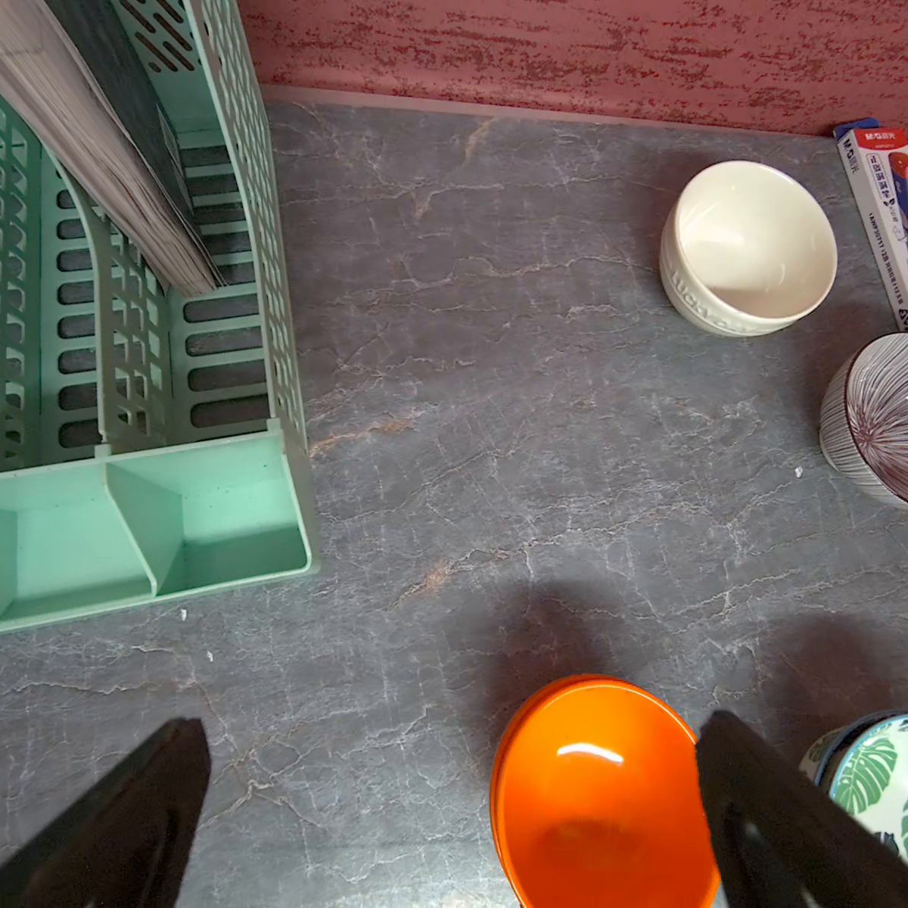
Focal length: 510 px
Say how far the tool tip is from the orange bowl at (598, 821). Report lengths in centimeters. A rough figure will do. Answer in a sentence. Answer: The orange bowl at (598, 821) sits 25 cm from the gripper's fingertips.
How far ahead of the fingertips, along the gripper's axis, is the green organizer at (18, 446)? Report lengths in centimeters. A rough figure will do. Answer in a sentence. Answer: The green organizer at (18, 446) lies ahead of the gripper tips, along the gripper axis, by 21 cm.
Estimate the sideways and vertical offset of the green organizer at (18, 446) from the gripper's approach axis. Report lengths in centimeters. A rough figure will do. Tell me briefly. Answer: You'd move 26 cm left and 5 cm down.
